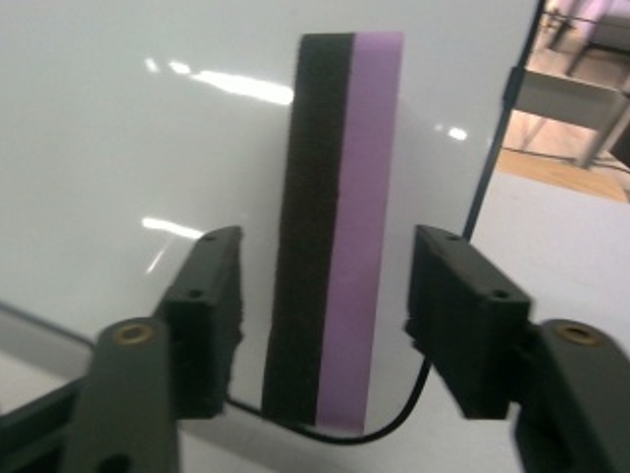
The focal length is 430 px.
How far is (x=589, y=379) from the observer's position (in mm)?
60

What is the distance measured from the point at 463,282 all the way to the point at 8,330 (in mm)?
216

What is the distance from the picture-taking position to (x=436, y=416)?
0.204 metres

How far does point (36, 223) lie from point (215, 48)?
0.346ft

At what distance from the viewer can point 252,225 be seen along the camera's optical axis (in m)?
0.162

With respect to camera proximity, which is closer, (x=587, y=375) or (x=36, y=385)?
(x=587, y=375)

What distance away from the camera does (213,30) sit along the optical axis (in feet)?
0.551

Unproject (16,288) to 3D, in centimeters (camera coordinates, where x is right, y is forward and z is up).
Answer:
(-12.8, 17.5, -2.2)

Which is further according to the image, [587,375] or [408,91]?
[408,91]

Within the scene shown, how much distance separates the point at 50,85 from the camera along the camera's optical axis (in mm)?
176

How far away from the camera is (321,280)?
3.25 inches

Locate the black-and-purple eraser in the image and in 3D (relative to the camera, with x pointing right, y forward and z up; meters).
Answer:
(343,227), at (0.005, 0.081, 0.002)

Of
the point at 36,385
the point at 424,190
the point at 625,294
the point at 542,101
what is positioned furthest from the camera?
the point at 542,101

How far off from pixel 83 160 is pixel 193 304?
0.443 feet

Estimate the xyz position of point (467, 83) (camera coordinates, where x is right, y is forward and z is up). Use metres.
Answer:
(0.055, 0.157, 0.055)

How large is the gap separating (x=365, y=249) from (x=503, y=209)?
0.999 feet

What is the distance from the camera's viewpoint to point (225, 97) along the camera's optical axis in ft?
0.545

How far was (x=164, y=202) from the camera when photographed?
0.167m
